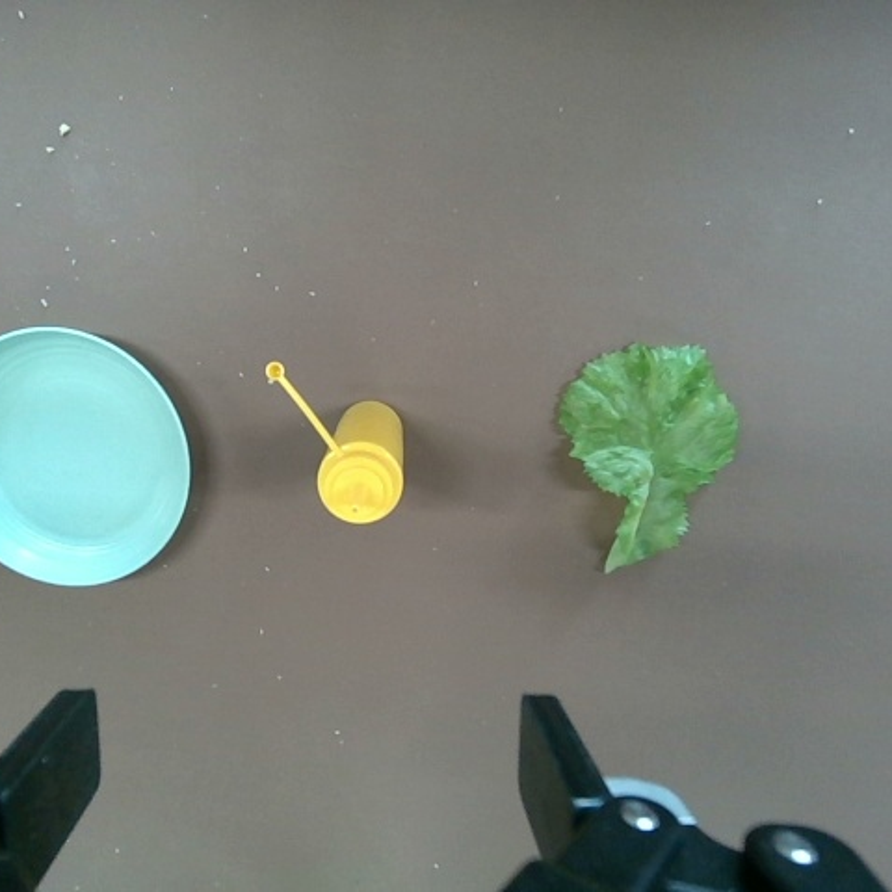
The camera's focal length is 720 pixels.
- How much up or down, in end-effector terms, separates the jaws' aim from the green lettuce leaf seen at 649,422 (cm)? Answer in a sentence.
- The green lettuce leaf seen at 649,422 is 3.8 centimeters up.
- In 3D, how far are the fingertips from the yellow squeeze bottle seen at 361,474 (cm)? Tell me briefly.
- 22.9 centimeters from the fingertips.
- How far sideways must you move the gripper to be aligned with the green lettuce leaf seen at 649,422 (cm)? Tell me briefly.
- Looks like 21.8 centimeters to the right.
